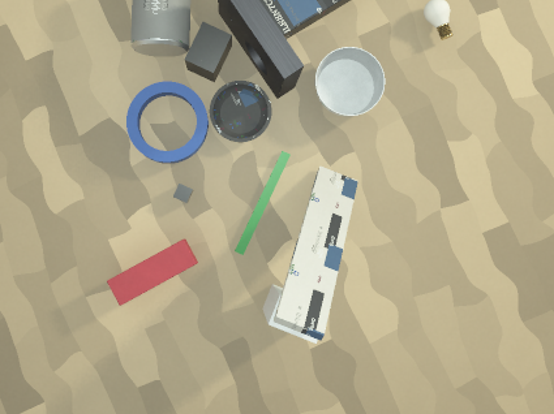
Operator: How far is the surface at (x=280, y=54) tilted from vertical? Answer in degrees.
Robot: 90
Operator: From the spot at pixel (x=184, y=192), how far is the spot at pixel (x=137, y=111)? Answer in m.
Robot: 0.12
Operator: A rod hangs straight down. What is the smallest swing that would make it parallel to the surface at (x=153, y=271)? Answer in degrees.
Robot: 90
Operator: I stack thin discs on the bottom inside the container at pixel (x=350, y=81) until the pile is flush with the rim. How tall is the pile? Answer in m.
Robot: 0.04
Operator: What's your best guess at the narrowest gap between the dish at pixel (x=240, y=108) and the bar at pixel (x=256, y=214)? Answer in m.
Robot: 0.03
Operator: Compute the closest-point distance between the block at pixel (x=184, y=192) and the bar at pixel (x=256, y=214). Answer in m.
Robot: 0.08
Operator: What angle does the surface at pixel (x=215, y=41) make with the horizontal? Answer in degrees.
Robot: 0
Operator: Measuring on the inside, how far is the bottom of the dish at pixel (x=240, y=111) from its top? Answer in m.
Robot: 0.02
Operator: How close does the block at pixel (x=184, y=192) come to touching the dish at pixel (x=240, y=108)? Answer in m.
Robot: 0.08
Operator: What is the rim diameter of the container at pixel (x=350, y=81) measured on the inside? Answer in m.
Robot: 0.09
